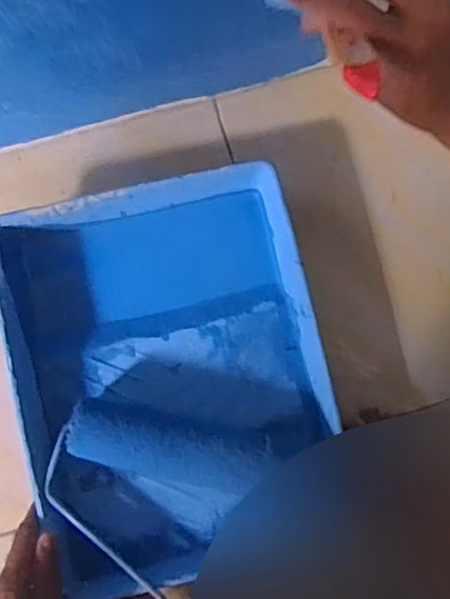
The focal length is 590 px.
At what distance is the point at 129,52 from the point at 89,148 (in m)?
0.13

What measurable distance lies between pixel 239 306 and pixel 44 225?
19.7 cm

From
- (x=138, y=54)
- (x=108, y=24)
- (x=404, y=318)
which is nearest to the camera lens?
(x=108, y=24)

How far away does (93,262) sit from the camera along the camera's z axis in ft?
1.88

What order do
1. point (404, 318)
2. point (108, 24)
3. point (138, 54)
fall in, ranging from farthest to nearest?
1. point (404, 318)
2. point (138, 54)
3. point (108, 24)

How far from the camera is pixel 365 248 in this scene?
23.87 inches

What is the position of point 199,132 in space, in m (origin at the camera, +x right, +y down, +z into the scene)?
(-0.026, -0.174, 0.609)

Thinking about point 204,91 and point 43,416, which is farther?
point 204,91

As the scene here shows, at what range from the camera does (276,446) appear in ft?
1.82

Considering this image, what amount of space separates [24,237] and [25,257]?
1.8 centimetres

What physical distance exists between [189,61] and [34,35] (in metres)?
0.15

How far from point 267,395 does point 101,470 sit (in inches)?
6.49

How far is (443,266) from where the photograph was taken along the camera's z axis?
606mm

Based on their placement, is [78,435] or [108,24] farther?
[78,435]

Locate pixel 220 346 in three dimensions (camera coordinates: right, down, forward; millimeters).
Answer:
(-3, 45, 566)

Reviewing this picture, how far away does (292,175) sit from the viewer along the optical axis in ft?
2.01

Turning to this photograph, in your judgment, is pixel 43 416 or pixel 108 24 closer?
pixel 108 24

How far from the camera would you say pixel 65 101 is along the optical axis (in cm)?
55.8

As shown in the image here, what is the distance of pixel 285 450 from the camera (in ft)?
1.82

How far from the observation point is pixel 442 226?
60.7 centimetres

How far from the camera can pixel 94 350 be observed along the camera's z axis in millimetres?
565

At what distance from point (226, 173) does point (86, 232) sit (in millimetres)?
145

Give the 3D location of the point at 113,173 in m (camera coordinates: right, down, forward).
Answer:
(-0.115, -0.131, 0.609)
